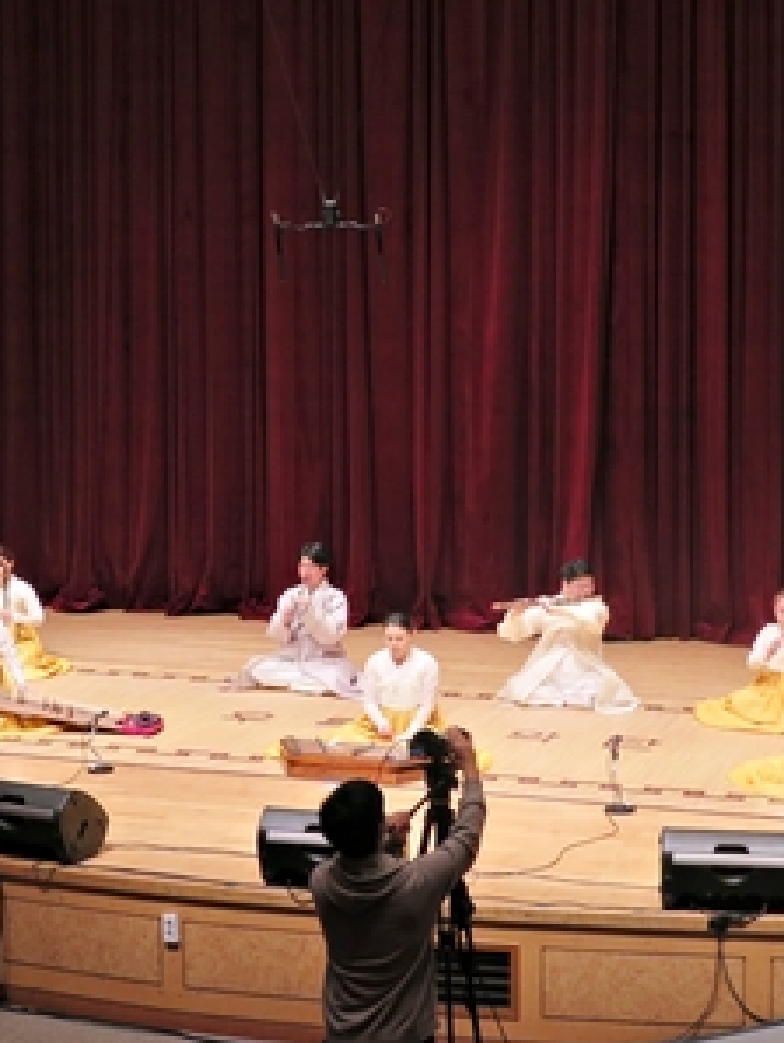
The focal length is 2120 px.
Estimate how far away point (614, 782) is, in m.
8.852
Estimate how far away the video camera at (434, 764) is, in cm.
543.0
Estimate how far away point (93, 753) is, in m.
9.828
